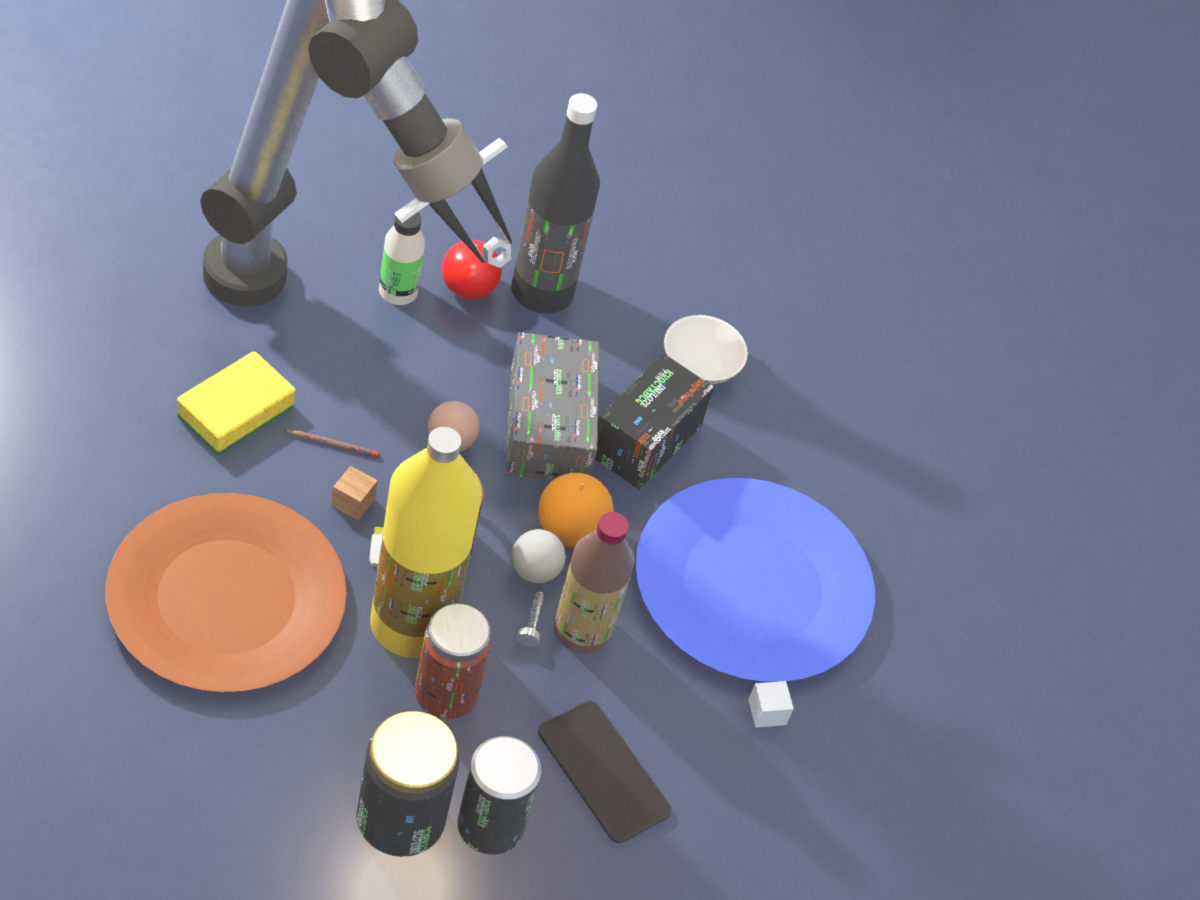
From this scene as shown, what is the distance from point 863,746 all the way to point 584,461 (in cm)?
42.9

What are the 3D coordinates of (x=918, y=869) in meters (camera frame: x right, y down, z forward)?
(0.319, 0.420, 2.097)

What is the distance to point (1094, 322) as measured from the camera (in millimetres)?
2607

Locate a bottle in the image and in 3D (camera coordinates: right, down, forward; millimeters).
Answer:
(595, 586), at (-4, 136, 2089)

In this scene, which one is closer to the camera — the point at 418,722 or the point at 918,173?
the point at 418,722

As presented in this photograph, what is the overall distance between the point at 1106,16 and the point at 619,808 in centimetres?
150.6

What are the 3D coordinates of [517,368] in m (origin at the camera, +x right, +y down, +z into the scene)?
(-0.091, -0.090, 2.323)

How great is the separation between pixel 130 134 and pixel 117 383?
386mm

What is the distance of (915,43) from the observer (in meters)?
2.877

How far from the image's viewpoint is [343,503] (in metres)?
2.232

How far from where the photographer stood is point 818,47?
2.838 metres

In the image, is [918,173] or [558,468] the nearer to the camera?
[558,468]

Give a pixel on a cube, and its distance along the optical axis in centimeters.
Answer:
(354, 492), 222.0 centimeters

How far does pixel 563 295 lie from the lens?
8.035 ft

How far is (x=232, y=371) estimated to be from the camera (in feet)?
7.525

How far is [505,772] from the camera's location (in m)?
1.947

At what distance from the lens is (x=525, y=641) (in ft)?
7.129

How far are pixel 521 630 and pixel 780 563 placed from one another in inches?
12.32

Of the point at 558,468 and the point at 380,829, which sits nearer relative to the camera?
the point at 380,829
